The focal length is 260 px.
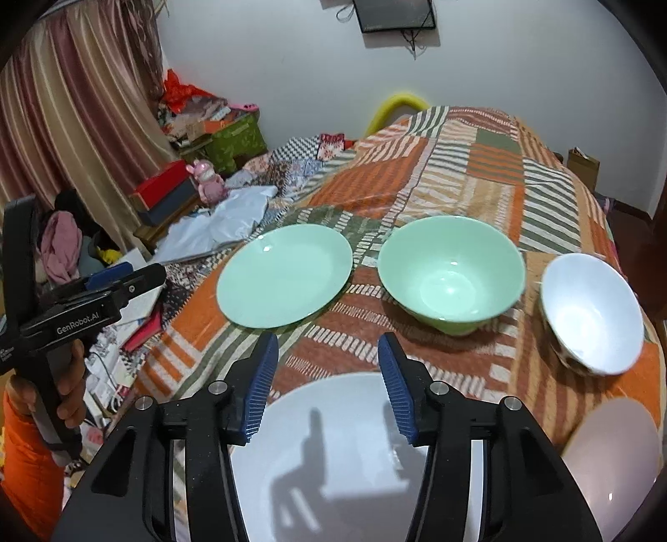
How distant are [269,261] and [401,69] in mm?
1365

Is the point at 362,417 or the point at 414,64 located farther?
the point at 414,64

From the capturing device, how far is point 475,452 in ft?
0.395

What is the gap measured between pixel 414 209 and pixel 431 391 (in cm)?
34.6

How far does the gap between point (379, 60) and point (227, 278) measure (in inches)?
55.80

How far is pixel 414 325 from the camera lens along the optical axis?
0.229m

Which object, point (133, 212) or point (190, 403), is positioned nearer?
point (190, 403)

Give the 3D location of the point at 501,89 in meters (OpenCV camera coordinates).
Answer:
(0.933, -0.996, 0.851)

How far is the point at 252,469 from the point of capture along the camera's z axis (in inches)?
5.89

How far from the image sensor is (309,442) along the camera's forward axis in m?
0.164

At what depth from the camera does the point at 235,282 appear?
0.333 meters

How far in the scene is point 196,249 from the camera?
68.0cm

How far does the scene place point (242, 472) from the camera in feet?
0.480

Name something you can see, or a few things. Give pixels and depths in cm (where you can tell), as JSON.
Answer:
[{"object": "large white plate", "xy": [346, 459], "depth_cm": 15.0}, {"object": "pale green plate", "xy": [286, 282], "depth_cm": 32.0}, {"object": "green bowl", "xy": [450, 273], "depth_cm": 25.9}, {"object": "white spotted bowl", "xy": [592, 313]}, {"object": "pink bowl", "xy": [613, 463]}]

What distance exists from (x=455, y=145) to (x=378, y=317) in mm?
425

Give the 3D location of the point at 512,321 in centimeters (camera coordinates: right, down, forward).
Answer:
(17.8, 4.3, 19.6)

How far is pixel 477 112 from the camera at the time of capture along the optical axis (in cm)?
48.5

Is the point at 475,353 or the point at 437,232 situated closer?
the point at 475,353
